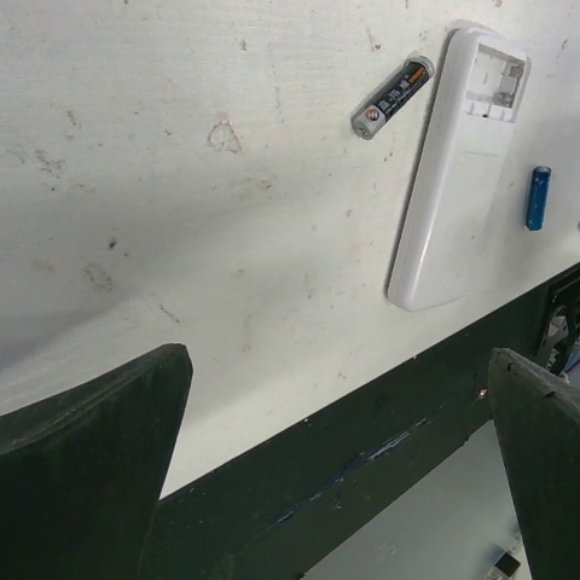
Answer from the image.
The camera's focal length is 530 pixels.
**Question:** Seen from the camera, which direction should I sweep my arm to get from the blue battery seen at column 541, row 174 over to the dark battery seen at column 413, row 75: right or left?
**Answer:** left

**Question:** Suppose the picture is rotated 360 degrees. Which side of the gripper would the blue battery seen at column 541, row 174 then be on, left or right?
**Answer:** right

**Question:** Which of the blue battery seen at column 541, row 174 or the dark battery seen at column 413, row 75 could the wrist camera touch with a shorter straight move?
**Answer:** the dark battery

